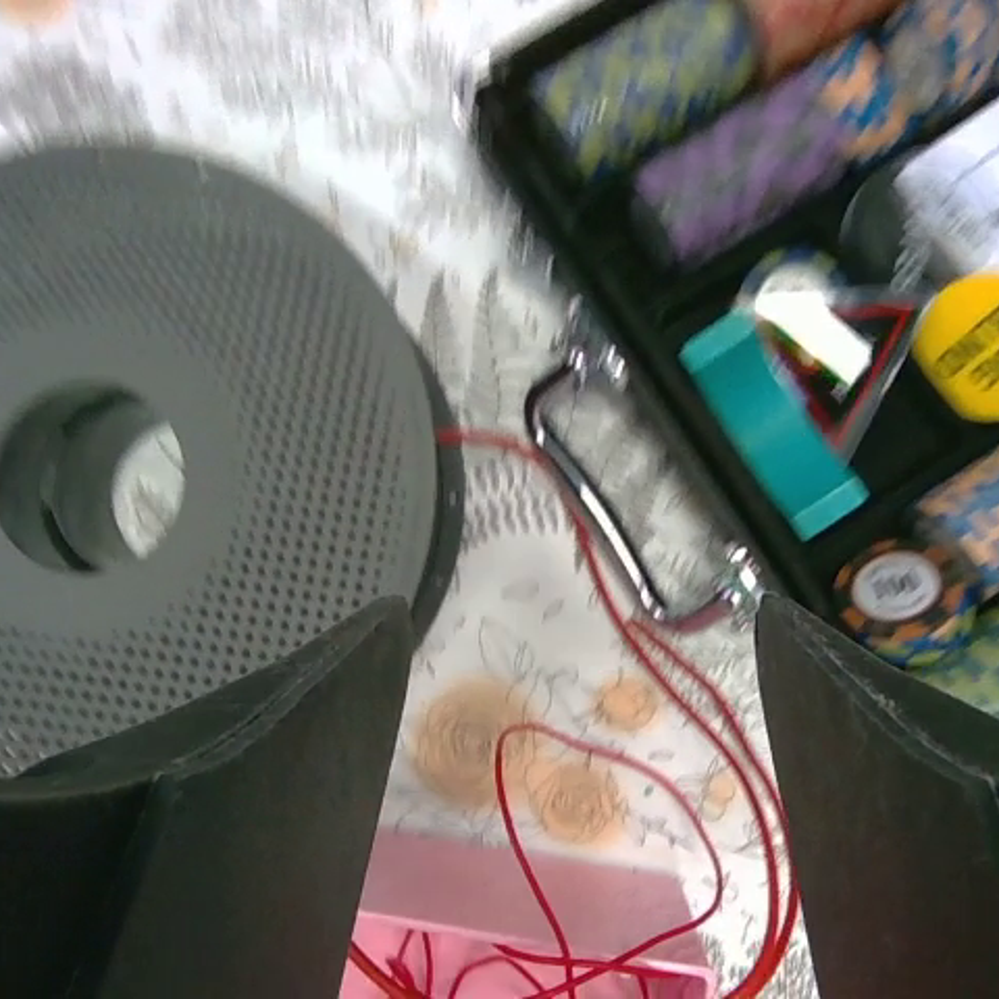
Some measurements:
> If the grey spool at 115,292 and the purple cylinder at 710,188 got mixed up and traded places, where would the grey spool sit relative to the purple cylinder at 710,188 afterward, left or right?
Right
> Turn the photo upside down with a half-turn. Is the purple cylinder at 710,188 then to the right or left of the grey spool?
Left
